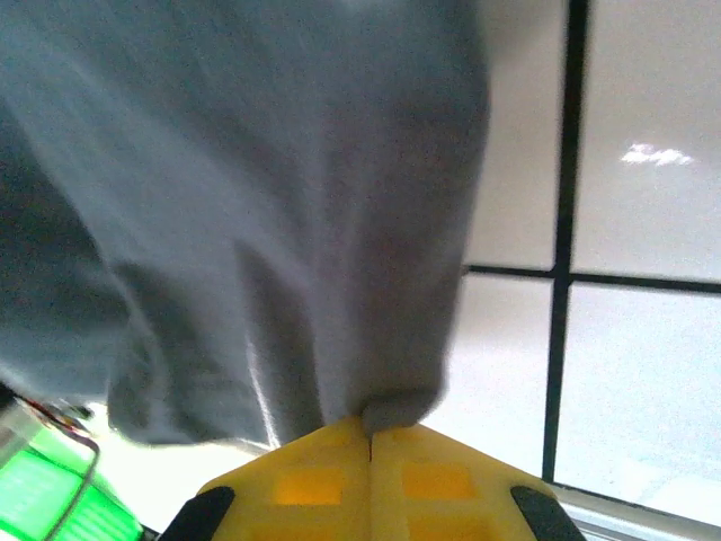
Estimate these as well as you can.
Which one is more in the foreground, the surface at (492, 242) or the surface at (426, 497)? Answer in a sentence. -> It looks like the surface at (426, 497) is nearer.
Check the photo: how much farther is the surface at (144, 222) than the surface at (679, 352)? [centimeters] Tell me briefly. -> 3 centimeters farther.
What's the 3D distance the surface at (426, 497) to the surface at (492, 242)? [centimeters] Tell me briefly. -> approx 6 centimeters
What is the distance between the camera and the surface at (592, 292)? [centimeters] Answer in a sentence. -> I'd estimate 10 centimeters.
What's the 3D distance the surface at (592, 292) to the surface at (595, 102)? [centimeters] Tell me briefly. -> Roughly 4 centimeters in a straight line.
